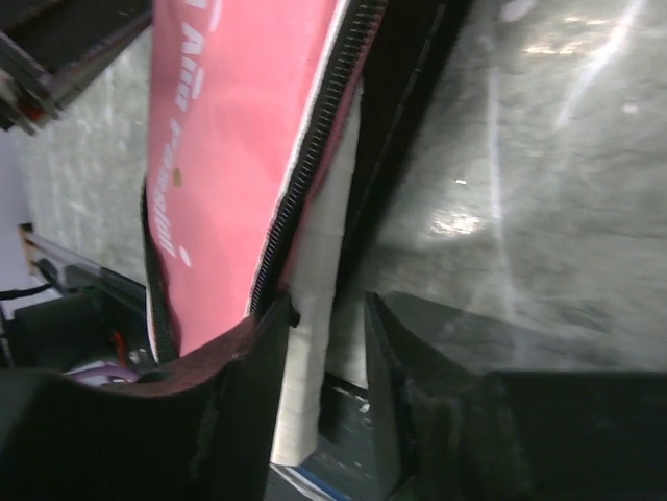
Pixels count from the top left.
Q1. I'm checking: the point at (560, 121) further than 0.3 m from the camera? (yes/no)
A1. no

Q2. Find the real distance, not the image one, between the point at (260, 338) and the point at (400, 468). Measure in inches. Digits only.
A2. 1.8

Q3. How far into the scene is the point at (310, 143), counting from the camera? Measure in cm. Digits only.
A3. 11.6

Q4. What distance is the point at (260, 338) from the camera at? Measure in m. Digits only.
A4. 0.096

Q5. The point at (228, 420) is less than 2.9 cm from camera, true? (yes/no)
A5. no

